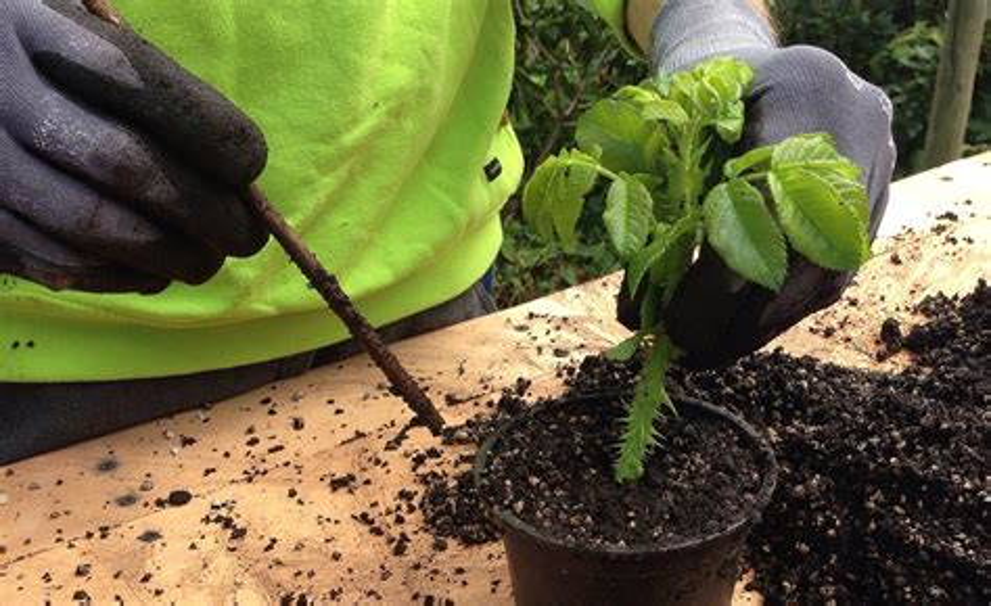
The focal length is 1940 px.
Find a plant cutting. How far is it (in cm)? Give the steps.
Position in the image: (695, 210)
Edges: (615, 477), (749, 67)
Span in the image = √((749 − 615)² + (477 − 67)²) = 431 px
Real span ≈ 14.7 cm
Distance from the camera = focal length × real span / span in the image = 1940 × 14.7 / 431 = 66.2 cm
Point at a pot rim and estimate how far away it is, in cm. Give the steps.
Position in the image: (638, 548)
Edges: (475, 483), (776, 479)
Span in the image = √((776 − 475)² + (483 − 479)²) = 301 px
Real span ≈ 11.0 cm
Distance from the camera = focal length × real span / span in the image = 1940 × 11.0 / 301 = 70.9 cm
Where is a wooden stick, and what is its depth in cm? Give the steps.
Position in the image: (346, 310)
Edges: (249, 189), (442, 429)
Span in the image = √((442 − 249)² + (429 − 189)²) = 308 px
Real span ≈ 12.1 cm
Distance from the camera = focal length × real span / span in the image = 1940 × 12.1 / 308 = 76.2 cm
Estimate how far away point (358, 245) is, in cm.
88.0
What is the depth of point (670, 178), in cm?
67.6
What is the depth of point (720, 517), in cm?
68.0
